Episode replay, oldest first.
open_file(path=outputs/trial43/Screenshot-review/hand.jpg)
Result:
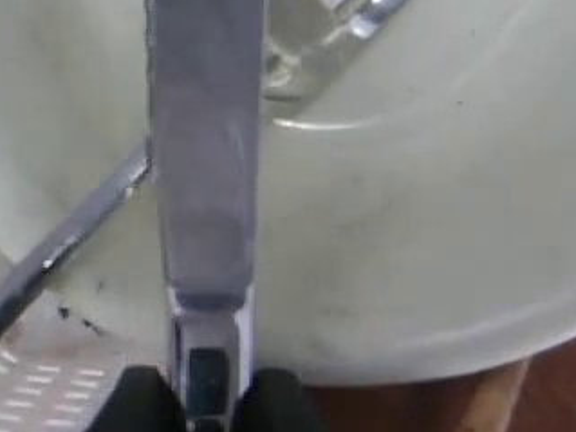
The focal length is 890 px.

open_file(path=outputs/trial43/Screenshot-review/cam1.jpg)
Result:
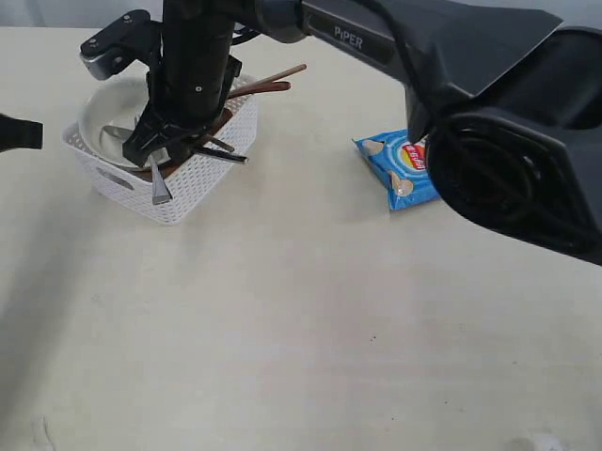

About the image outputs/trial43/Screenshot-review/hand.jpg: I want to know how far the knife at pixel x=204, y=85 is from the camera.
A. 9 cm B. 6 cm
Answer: A.
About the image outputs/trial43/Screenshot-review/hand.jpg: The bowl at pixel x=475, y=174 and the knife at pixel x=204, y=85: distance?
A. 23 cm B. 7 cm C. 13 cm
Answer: B.
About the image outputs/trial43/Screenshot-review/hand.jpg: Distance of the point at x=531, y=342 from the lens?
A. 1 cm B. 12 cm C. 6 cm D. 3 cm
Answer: B.
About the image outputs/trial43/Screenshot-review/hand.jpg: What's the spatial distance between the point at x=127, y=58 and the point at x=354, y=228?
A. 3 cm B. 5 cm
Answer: B.
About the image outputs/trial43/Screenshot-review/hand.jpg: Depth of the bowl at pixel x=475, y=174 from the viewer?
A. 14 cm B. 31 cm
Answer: A.
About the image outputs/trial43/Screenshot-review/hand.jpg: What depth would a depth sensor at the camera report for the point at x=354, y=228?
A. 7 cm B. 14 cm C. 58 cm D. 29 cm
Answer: B.
